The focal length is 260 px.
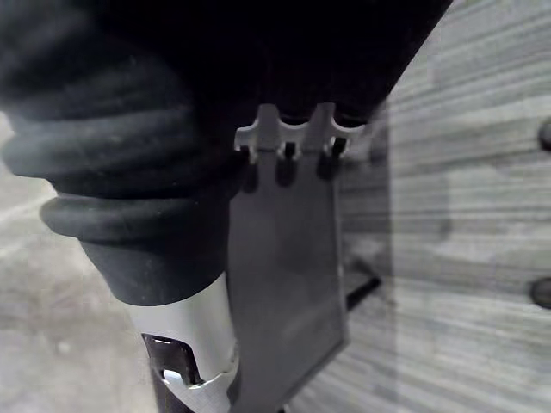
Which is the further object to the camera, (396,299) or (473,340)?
(396,299)

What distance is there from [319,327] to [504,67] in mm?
589

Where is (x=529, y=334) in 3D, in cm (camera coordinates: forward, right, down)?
(49.6, 50.8, 23.5)

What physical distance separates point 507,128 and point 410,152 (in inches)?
6.76

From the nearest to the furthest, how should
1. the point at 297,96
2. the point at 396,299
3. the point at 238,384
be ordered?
the point at 297,96 < the point at 238,384 < the point at 396,299

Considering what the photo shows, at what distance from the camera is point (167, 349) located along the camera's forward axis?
0.076 m

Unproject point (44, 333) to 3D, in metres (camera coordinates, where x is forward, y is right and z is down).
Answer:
(0.215, -0.190, 0.100)

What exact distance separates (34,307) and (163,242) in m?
0.238

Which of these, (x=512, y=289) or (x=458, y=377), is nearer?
(x=512, y=289)

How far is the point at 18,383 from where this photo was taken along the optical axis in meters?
0.203

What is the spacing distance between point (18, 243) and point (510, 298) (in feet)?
2.496

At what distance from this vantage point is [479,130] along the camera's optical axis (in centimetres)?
51.0

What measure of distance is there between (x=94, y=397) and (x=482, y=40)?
2.622 ft

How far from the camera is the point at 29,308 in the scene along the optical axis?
8.25 inches

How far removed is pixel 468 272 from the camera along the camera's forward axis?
0.557m

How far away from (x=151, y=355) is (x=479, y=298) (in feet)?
2.256

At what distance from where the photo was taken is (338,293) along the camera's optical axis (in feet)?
1.766

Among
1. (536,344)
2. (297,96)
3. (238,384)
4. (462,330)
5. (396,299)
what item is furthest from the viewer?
(396,299)

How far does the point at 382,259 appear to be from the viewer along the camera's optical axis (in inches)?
27.18

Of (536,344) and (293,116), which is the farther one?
(536,344)

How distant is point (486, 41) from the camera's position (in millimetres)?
481

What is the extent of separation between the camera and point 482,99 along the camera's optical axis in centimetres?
50.0

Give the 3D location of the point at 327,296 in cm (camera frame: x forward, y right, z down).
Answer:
(50.6, 11.3, 16.0)
